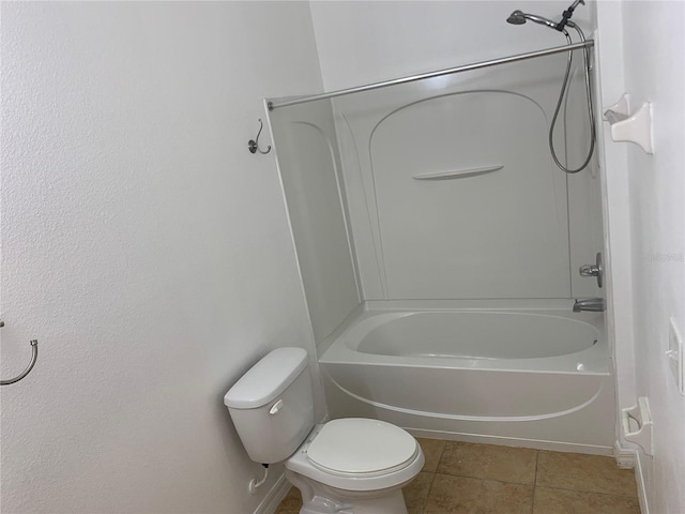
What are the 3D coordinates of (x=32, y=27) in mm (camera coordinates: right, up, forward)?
(-806, 597, 1314)

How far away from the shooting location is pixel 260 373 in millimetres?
1978

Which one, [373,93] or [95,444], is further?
[373,93]

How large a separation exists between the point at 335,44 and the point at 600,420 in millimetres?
2302

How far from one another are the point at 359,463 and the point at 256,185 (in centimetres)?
121

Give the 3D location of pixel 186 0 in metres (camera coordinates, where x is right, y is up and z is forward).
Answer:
(-0.57, 0.94, 1.86)

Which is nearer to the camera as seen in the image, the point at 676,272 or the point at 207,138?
the point at 676,272

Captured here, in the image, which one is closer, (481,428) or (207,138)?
(207,138)

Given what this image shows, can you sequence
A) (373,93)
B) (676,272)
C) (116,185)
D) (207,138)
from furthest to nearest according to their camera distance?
(373,93), (207,138), (116,185), (676,272)

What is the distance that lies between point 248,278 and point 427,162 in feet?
4.29

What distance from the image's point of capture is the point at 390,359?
2.54 metres

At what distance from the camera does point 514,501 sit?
2.06 m

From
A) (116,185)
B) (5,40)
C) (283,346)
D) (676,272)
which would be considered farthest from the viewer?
(283,346)

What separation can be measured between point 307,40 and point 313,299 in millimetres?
1404

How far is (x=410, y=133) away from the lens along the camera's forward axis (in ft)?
9.37

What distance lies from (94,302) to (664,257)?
143cm

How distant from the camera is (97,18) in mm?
1509

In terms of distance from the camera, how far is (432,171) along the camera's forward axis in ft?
9.41

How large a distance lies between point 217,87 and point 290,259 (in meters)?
0.86

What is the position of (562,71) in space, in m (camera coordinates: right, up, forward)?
(1.07, 0.91, 2.47)

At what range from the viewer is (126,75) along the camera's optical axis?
159cm

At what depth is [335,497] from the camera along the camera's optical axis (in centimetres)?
201

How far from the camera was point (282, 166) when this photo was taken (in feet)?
8.00
